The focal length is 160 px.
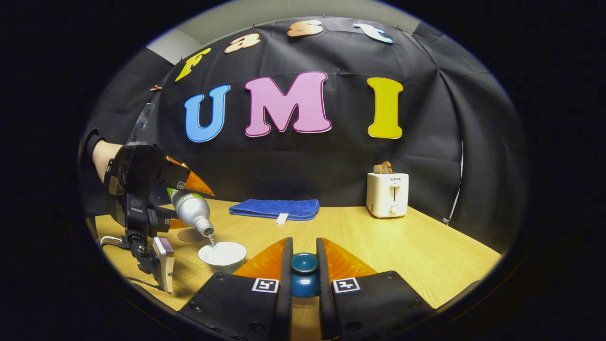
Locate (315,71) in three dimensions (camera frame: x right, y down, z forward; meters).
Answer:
(0.048, -0.500, 0.507)

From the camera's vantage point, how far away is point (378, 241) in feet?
0.980

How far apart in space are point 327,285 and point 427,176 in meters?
0.676

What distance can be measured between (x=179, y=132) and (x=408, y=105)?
3.995ft

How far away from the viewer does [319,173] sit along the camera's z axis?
63.8 cm

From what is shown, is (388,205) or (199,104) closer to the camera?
(388,205)

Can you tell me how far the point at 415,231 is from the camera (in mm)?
304

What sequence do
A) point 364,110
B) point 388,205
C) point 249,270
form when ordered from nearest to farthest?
point 249,270, point 388,205, point 364,110

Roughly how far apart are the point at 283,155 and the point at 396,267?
589 millimetres

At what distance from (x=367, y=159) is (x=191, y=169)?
932 millimetres

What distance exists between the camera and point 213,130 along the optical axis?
628 mm

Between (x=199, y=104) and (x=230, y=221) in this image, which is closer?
(x=230, y=221)

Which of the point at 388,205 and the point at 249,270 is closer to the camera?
the point at 249,270

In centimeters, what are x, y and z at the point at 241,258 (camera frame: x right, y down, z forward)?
(-9.1, 13.8, 17.7)

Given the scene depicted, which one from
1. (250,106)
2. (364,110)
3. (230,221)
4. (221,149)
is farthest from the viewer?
(221,149)

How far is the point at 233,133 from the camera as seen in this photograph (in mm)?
632

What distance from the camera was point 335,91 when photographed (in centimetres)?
52.3

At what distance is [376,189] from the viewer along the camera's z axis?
461 millimetres

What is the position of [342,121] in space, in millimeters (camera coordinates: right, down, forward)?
(155, -244, 558)

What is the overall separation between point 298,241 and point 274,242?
0.199 feet

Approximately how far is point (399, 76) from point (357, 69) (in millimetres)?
206

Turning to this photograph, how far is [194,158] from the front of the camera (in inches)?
27.15

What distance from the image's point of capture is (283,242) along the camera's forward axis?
0.128m
